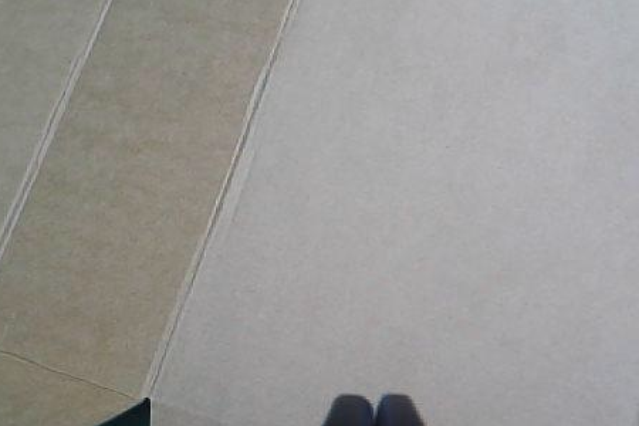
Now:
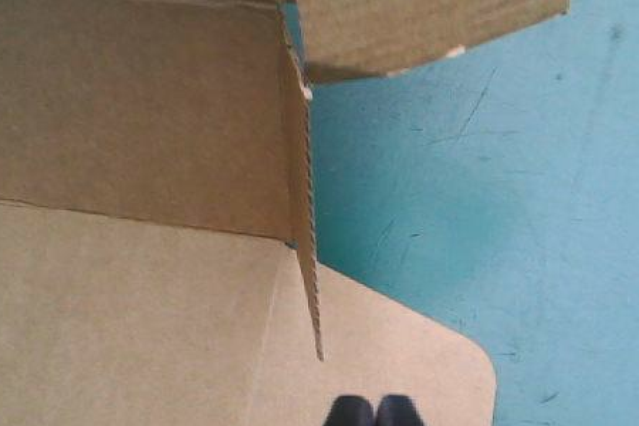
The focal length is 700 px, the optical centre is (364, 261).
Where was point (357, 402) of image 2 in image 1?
on the gripper
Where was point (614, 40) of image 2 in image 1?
out of view
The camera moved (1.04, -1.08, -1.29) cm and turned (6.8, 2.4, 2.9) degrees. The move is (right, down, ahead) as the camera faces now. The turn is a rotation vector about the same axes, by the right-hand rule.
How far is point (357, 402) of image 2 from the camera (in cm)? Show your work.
In image 1: it moves with the camera, so can't triangulate
Estimated depth ≈ 11.2 cm
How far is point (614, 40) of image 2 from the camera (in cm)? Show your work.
In image 1: out of view, so can't triangulate
Estimated depth ≈ 34.7 cm
